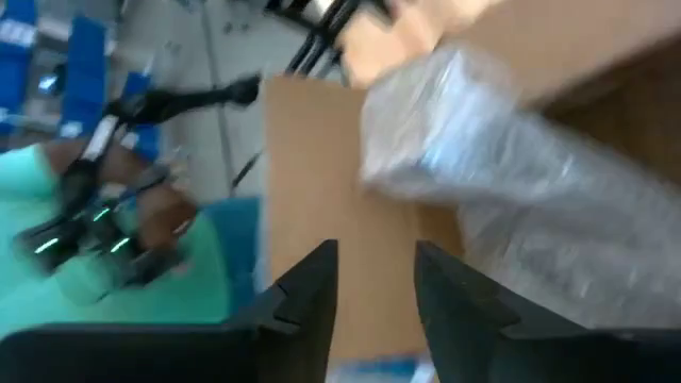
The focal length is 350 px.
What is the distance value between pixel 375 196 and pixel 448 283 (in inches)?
9.42

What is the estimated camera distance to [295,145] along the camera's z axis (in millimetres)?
297

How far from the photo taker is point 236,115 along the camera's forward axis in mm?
2894

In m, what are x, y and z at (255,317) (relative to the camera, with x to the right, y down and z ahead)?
(-0.015, 0.021, 0.059)

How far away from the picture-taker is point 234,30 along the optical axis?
10.027 ft

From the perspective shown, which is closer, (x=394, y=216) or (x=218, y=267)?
(x=394, y=216)

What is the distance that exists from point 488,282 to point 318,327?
1.50 inches

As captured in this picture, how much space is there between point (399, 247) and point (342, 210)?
2.46 inches

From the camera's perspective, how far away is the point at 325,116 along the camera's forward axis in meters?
0.318

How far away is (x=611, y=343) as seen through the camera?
37mm

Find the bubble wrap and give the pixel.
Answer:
[511,181]

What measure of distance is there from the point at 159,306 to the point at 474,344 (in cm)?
76.9

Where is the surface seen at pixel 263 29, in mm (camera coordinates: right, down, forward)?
(-612, -1279, 2661)

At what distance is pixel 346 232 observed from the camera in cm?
29.2

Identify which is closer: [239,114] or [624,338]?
[624,338]

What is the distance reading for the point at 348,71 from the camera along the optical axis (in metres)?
0.812

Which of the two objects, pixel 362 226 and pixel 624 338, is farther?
pixel 362 226

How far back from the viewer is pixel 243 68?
2.870 m
